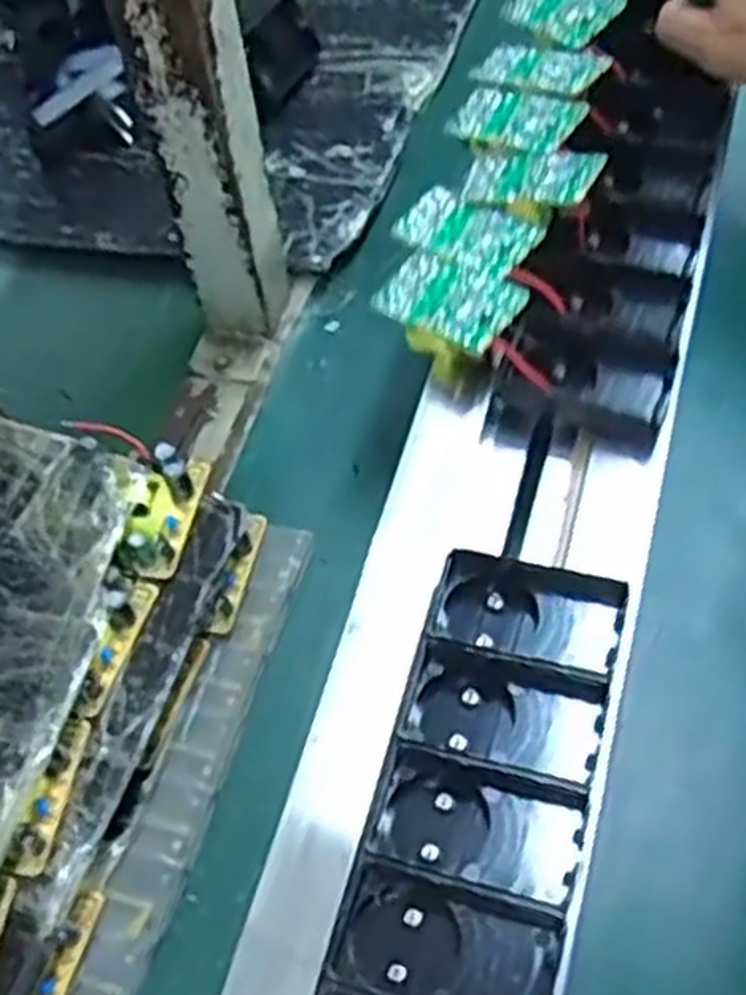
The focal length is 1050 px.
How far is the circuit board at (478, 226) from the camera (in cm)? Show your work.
Edges: (407, 211), (529, 255)
Actual size ≈ 6.0 cm
Size in pixels = √((529 − 407)² + (255 − 211)²) = 130 px
Depth = focal length × actual size / size in pixels = 1050 × 6.0 / 130 = 48.5 cm
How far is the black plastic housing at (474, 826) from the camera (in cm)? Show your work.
Edges: (379, 802), (579, 869)
Actual size ≈ 7.4 cm
Size in pixels = √((579 − 379)² + (869 − 802)²) = 211 px
Depth = focal length × actual size / size in pixels = 1050 × 7.4 / 211 = 36.8 cm
